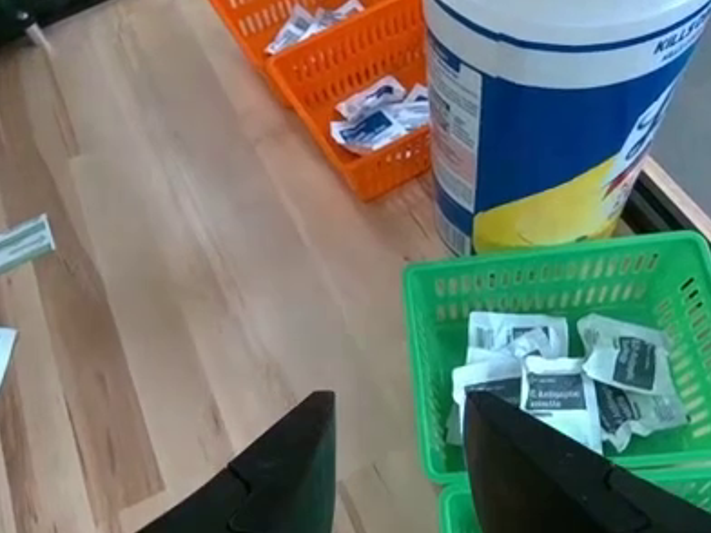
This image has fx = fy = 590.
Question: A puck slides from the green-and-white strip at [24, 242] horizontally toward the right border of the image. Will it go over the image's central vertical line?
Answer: yes

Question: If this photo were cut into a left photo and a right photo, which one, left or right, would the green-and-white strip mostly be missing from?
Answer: right

